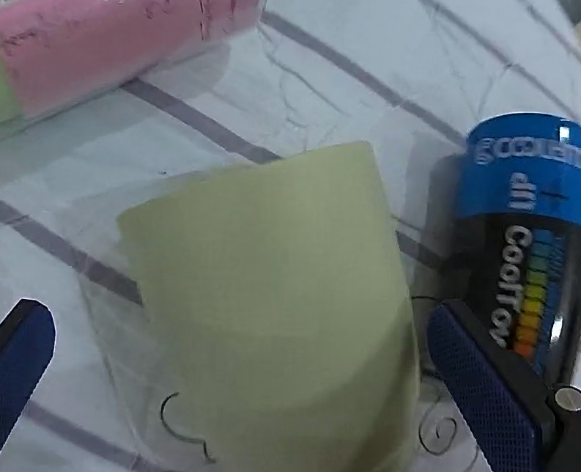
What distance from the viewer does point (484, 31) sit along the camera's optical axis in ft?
0.725

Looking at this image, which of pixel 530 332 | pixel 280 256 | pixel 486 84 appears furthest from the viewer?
pixel 486 84

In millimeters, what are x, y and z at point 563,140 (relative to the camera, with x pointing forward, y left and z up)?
(149, -107, 32)

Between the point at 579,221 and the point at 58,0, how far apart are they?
18.7cm

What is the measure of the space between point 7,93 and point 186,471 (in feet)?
0.471

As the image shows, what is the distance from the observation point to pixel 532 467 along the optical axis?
6.7cm

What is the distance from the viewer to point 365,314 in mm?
108

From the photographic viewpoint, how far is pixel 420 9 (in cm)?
20.8

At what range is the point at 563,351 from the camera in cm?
13.8

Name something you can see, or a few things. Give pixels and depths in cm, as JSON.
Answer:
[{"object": "blue-topped can", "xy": [534, 249], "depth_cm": 14.4}, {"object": "pink bottle", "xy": [43, 15], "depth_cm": 9.6}, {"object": "green cup", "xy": [270, 322], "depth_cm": 10.2}]

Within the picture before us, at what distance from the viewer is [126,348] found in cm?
15.0

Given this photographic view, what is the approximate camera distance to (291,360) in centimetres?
10.4

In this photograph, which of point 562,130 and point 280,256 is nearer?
point 280,256

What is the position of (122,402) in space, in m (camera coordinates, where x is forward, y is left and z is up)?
(0.147, 0.058, -0.061)

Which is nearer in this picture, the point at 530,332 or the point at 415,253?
the point at 530,332

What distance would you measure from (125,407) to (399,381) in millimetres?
95

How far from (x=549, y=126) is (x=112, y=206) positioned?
167 mm

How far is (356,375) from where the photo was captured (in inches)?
4.23
